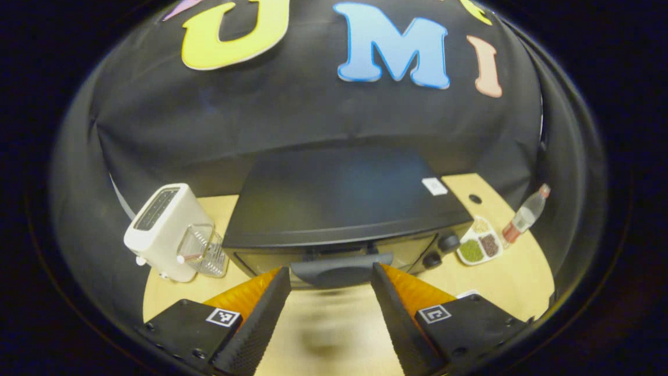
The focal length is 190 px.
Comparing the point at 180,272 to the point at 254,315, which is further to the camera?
the point at 180,272

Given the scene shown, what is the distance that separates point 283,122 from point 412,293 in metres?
0.39

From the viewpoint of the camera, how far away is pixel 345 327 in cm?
21.7

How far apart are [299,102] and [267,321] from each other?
39.1 centimetres

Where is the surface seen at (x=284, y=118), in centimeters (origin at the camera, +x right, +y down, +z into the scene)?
(-10.4, -16.8, 36.0)

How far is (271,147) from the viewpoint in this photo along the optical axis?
404mm

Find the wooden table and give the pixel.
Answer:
(512,266)

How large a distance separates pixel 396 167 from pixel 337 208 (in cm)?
12.5

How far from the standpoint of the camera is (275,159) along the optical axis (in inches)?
11.91

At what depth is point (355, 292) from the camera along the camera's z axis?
27.2cm

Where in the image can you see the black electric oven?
(343, 208)

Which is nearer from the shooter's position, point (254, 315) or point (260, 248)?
point (254, 315)

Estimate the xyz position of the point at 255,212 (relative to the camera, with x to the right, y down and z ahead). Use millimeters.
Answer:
(-88, 32, 195)

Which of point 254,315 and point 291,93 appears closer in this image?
point 254,315

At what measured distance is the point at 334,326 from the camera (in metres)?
0.22

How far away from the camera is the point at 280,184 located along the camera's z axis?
23.8 centimetres

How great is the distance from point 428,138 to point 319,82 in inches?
12.39

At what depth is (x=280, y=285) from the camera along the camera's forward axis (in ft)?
0.39

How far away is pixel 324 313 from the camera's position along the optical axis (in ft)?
0.78
